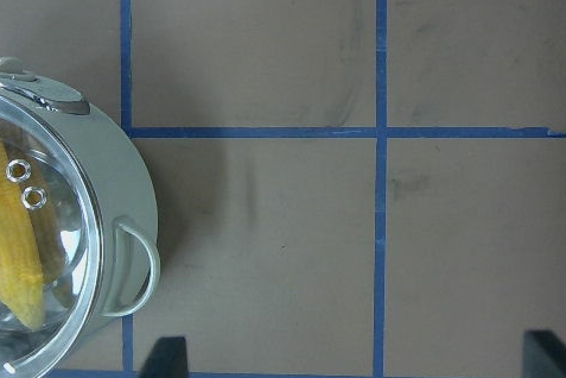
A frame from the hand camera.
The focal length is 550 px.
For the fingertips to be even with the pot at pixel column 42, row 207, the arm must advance 0.310 meters.
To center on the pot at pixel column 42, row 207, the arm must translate left.
